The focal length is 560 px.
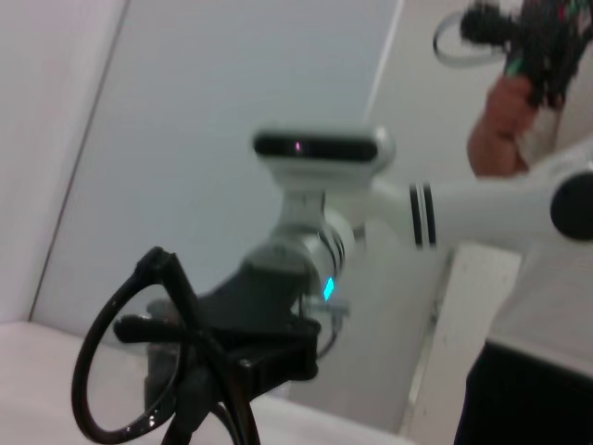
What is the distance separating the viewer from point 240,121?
2.720ft

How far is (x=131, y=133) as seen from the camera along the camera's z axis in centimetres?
84.2

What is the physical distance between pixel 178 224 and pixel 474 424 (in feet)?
2.157

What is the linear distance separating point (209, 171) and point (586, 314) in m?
0.622

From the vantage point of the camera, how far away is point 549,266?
0.951 m

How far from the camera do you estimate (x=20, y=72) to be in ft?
2.167

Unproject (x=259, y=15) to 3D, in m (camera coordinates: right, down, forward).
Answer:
(-0.045, -0.305, 0.825)

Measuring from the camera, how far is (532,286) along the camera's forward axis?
980 mm

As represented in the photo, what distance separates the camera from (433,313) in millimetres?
1931

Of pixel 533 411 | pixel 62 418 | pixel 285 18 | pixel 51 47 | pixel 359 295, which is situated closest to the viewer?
pixel 62 418

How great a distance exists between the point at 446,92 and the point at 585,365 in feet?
4.132

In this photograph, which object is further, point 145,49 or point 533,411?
point 533,411

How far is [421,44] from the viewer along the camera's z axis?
6.398 feet

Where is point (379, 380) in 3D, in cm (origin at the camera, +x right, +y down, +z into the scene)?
(29.0, 50.9, 185.5)

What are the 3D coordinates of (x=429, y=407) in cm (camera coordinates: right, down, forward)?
(44.8, 58.9, 183.6)

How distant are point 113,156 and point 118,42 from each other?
0.551ft

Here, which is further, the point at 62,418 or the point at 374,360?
the point at 374,360

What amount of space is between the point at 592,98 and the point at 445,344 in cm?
108.4

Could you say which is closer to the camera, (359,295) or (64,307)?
(64,307)

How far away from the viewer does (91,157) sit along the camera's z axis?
846mm

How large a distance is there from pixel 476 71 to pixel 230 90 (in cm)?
135.8

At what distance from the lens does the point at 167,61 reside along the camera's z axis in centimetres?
83.6

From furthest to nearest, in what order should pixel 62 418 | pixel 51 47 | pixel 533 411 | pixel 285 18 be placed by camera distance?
pixel 533 411
pixel 285 18
pixel 51 47
pixel 62 418
